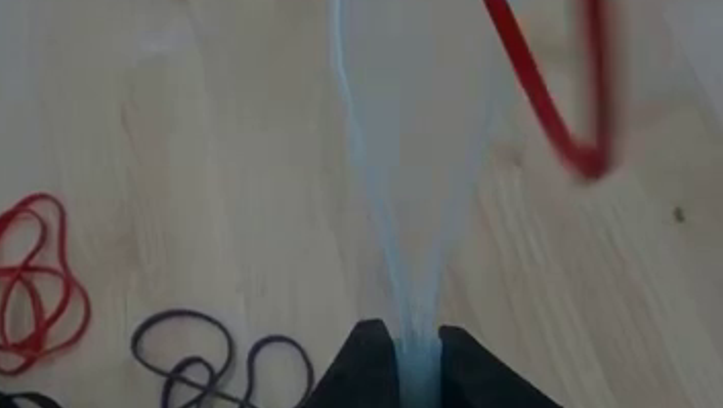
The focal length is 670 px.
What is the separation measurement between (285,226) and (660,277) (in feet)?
0.504

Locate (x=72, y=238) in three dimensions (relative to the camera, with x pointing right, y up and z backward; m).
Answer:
(-0.131, -0.016, -0.295)

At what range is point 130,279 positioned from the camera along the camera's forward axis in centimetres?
28.4

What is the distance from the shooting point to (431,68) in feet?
1.026

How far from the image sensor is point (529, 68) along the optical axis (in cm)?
30.9

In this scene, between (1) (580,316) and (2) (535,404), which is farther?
(1) (580,316)

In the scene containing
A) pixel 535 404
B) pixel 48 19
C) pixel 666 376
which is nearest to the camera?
pixel 535 404

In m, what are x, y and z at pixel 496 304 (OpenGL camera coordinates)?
(0.054, -0.040, -0.265)

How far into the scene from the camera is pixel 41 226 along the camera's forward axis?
0.299 m

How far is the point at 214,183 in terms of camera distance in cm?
30.1

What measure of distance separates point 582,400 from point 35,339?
225mm

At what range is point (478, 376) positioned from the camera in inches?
3.18

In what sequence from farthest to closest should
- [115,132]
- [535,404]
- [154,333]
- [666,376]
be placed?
[115,132] → [154,333] → [666,376] → [535,404]

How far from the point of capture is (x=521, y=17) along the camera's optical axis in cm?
32.2

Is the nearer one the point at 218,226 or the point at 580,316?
the point at 580,316

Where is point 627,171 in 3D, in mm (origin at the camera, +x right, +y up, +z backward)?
(112, 13, -284)

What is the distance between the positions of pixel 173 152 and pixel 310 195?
0.070m

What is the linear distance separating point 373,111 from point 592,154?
0.097 m

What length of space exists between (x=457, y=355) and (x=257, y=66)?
0.854 feet

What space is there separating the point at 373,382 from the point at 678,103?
10.38 inches

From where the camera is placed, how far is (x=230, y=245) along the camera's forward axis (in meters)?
0.287

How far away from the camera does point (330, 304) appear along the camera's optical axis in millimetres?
272
